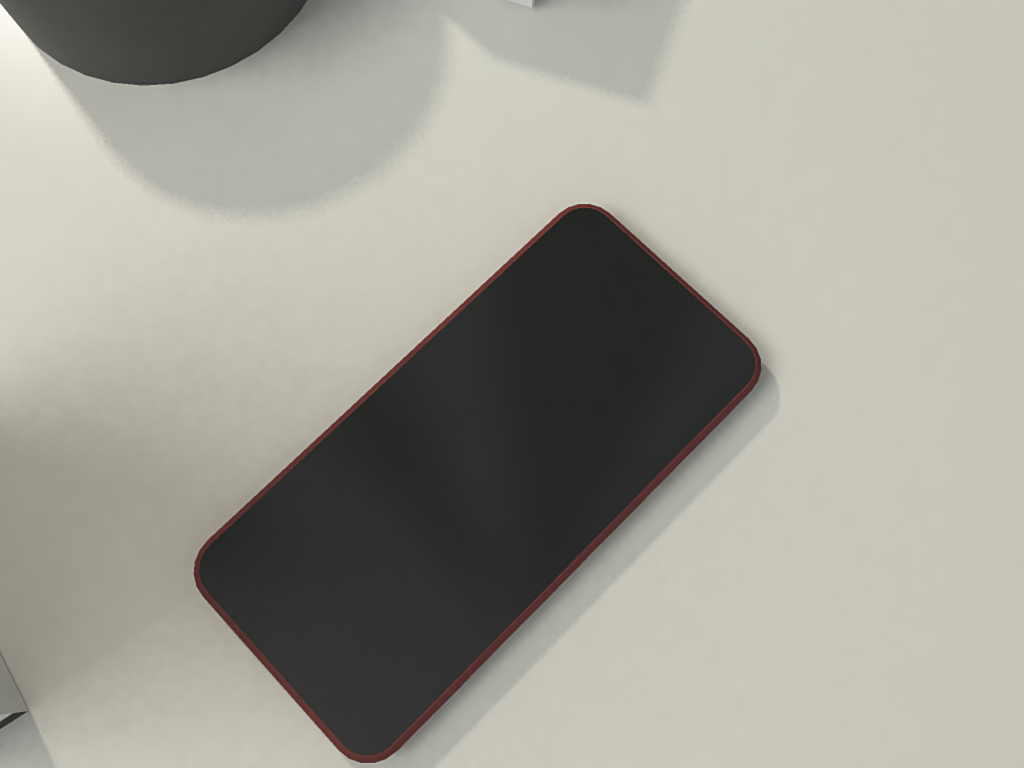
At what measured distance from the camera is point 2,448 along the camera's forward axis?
283mm

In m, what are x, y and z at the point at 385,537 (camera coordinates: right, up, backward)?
(-0.034, -0.041, -0.266)

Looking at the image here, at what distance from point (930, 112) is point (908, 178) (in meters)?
0.02

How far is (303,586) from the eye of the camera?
0.26 metres

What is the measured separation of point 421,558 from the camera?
26.5cm

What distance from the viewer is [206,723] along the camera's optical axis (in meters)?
0.26

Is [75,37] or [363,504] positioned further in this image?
[75,37]

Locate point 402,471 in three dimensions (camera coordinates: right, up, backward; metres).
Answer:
(-0.030, -0.024, -0.271)

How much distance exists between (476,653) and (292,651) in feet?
0.16

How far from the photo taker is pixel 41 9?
0.28m

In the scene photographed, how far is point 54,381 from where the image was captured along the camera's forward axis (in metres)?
0.29

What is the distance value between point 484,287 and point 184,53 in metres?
0.12

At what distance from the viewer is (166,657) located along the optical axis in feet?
0.88

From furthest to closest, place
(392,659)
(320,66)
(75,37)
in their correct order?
(320,66), (75,37), (392,659)

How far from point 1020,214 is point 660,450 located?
13.1 cm

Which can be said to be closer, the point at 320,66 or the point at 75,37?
the point at 75,37

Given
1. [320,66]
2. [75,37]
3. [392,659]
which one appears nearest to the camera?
[392,659]

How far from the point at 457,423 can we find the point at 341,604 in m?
0.06

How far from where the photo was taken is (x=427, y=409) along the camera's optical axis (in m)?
0.28

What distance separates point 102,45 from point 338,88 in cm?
6.8

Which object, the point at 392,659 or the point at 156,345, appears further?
the point at 156,345

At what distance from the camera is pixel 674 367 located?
27.6cm

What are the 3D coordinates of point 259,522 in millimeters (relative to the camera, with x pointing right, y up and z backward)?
(-68, -37, -268)
